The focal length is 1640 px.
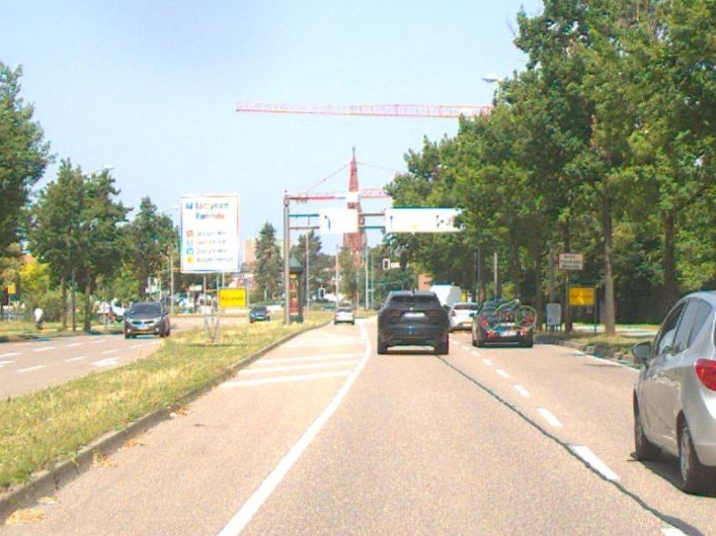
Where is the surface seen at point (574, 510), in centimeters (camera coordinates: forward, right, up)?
(1171, 156, -167)

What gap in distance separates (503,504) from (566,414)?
916 centimetres

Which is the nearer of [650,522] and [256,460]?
[650,522]

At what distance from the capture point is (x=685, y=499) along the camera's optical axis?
1227 centimetres

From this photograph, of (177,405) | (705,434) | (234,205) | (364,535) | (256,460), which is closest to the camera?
(364,535)

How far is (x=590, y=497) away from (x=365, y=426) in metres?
7.20

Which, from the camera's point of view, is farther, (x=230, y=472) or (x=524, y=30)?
(x=524, y=30)

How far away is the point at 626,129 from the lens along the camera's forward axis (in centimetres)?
4101

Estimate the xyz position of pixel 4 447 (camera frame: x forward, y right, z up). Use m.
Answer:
(13.97, -2.97, -1.44)

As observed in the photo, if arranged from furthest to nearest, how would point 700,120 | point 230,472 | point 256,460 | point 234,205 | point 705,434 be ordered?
point 234,205 > point 700,120 > point 256,460 > point 230,472 > point 705,434

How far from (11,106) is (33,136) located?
5.55 ft

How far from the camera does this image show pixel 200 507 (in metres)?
12.1

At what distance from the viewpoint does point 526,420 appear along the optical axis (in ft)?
66.0

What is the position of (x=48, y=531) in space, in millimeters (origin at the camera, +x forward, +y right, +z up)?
(10613, -1980, -1615)

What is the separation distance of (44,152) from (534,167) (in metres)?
26.9

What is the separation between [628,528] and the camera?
10767mm

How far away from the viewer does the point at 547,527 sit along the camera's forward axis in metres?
10.8

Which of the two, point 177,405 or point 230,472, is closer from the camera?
point 230,472

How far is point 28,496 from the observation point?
11.8 m

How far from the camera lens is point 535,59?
52.1 meters

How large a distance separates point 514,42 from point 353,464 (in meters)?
39.4

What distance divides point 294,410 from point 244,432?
358 centimetres

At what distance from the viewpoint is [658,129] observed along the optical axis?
38773 mm
